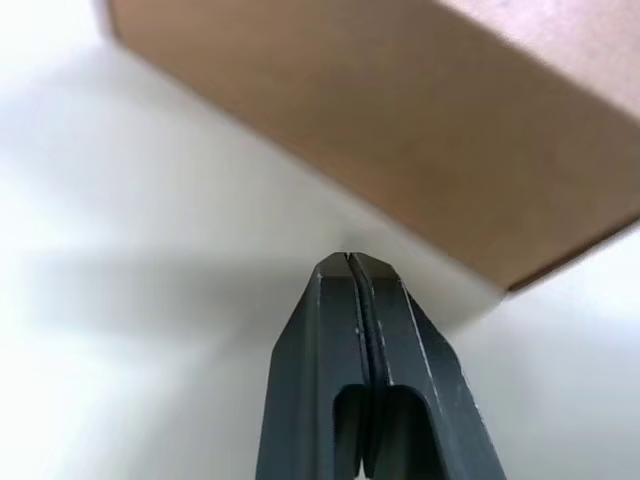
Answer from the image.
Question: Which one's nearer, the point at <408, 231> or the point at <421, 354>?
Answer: The point at <421, 354>

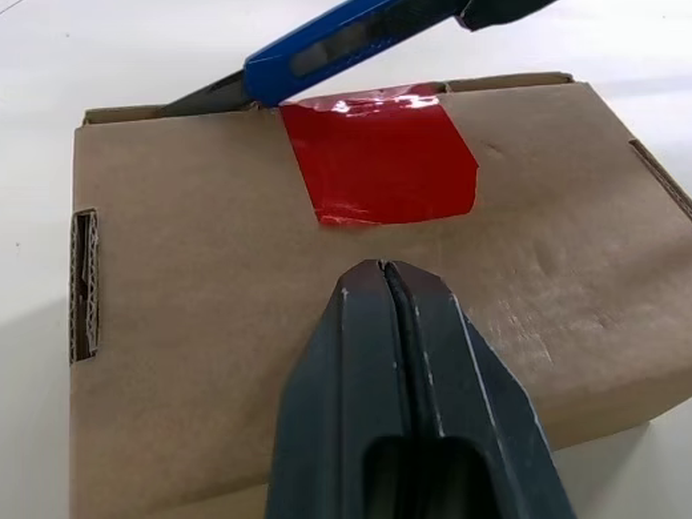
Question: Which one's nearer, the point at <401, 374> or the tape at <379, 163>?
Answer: The point at <401, 374>

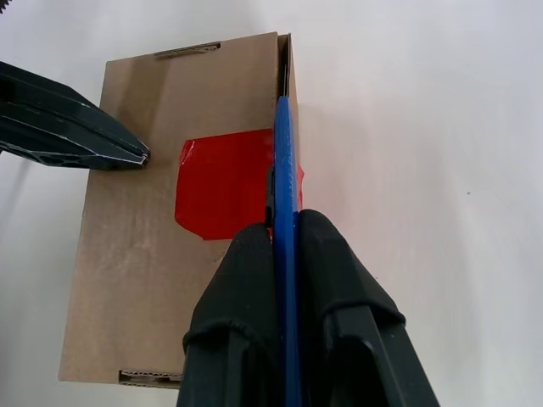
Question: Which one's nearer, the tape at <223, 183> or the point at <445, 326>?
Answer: The tape at <223, 183>

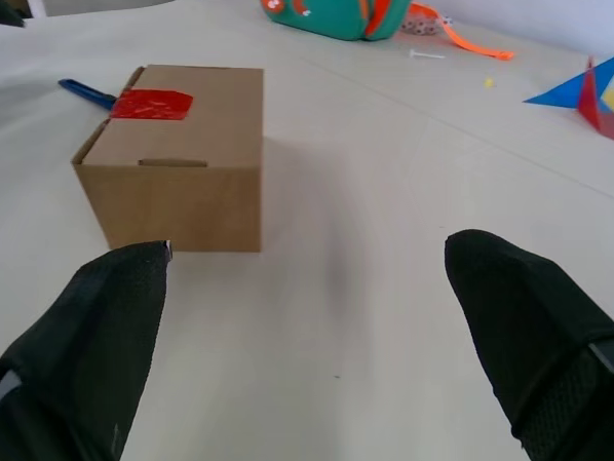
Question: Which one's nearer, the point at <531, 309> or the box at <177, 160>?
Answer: The point at <531, 309>

